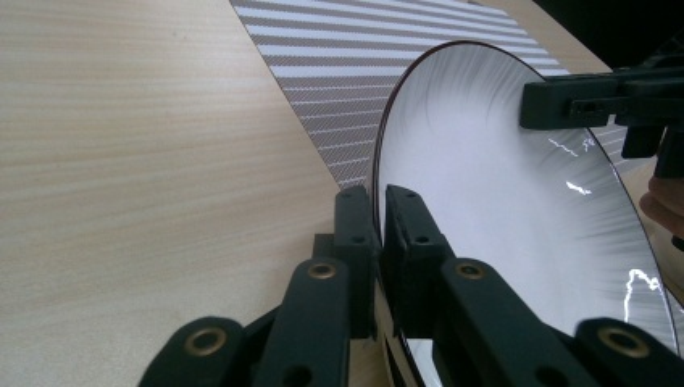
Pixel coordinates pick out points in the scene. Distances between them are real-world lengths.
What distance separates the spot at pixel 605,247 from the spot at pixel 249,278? approximately 19.4 cm
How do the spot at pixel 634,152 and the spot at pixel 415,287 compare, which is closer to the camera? the spot at pixel 415,287
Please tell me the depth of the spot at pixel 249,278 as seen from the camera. approximately 14.9 cm
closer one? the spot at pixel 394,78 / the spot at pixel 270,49 the spot at pixel 270,49
